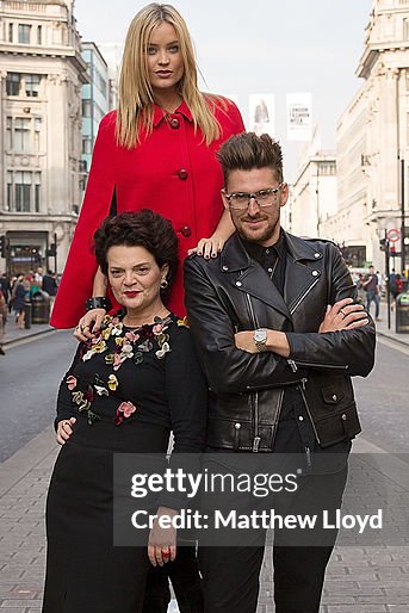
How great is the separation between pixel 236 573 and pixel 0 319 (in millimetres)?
22230

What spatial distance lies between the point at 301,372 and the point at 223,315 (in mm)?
262

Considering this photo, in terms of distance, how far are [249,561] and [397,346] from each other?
25.9 m

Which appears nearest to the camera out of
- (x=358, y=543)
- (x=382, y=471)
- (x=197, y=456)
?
(x=197, y=456)

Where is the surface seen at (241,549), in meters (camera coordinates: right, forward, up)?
(0.10, 3.47, -0.68)

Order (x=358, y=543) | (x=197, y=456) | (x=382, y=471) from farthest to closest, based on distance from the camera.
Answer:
(x=382, y=471), (x=358, y=543), (x=197, y=456)

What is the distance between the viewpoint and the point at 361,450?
11.1 m

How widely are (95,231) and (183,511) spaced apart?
86 centimetres

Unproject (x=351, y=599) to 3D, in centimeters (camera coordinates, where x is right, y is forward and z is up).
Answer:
(71, 598, -141)

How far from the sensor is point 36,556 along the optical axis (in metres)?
6.96

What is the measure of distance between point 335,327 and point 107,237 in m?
0.70

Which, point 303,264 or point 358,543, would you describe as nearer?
point 303,264

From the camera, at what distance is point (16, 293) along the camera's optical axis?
45770 millimetres

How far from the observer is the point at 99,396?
3438 mm

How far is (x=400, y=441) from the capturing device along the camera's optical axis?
38.6 ft

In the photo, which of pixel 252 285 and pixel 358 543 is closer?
pixel 252 285

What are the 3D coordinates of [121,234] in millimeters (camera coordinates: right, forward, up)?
(-237, 3507, 205)

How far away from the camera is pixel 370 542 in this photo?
724cm

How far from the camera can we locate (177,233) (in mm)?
3761

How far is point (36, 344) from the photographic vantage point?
108 ft

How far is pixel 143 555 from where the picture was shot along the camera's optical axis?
3.46 meters

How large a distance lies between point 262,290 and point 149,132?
26.4 inches

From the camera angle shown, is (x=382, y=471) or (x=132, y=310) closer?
(x=132, y=310)
